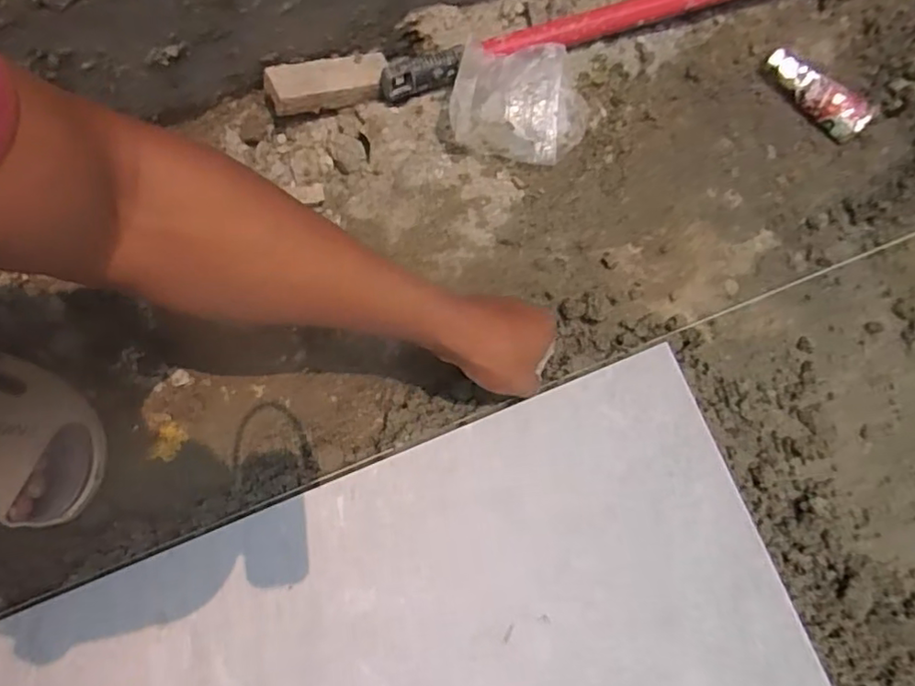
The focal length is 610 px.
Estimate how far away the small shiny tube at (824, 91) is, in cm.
58.5
